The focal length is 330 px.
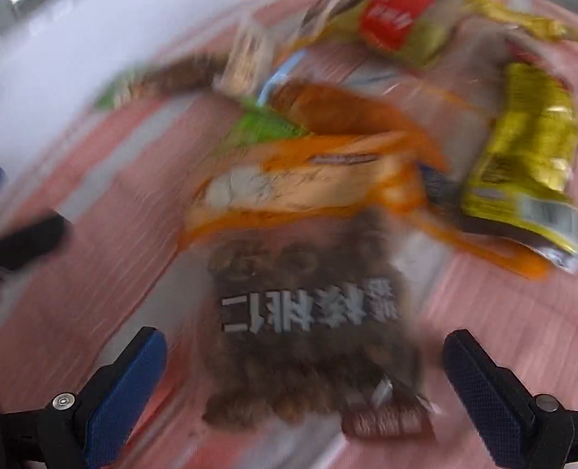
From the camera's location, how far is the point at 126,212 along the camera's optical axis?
0.513 ft

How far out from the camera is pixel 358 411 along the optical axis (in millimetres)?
94

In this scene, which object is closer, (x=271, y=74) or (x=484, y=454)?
(x=484, y=454)

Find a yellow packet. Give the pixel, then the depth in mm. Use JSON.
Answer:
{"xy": [529, 160], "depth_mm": 120}

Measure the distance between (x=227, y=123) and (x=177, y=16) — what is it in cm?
22.3

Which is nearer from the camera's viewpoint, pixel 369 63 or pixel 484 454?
pixel 484 454

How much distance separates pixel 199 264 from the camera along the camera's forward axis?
13.3cm

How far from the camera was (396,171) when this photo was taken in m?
0.134

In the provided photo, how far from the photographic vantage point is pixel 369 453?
8.7 cm

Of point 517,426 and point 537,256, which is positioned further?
point 537,256

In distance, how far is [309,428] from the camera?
3.72 inches

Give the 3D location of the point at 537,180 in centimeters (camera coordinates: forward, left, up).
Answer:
(11.5, -10.9, 2.4)

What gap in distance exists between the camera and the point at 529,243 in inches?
4.20

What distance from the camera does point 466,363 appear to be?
0.081 meters

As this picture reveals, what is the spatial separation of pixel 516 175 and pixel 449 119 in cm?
5.4

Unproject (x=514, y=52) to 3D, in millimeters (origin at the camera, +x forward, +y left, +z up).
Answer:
(161, -151, 124)

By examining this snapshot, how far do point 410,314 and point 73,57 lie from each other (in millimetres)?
324

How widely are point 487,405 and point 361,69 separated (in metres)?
0.195
